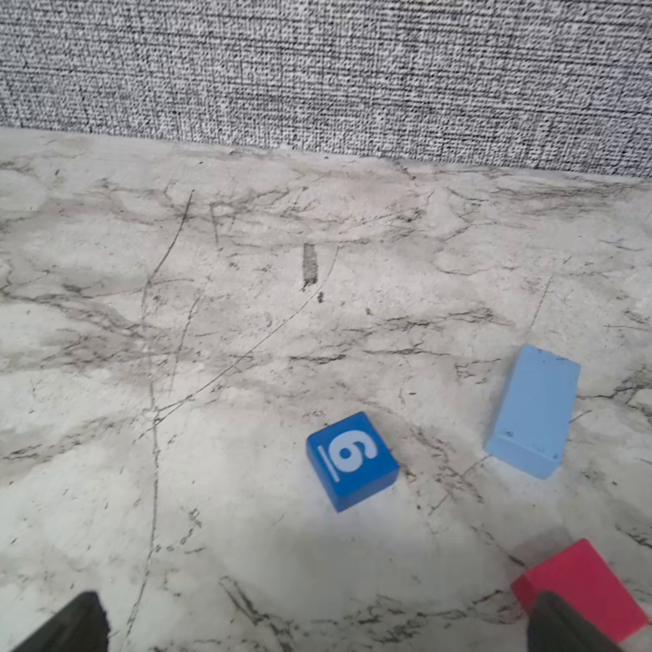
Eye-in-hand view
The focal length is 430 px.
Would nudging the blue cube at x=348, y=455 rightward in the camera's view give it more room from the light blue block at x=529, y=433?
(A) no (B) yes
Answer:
(A) no
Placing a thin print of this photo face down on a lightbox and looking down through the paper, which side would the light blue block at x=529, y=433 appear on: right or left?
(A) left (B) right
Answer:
(A) left
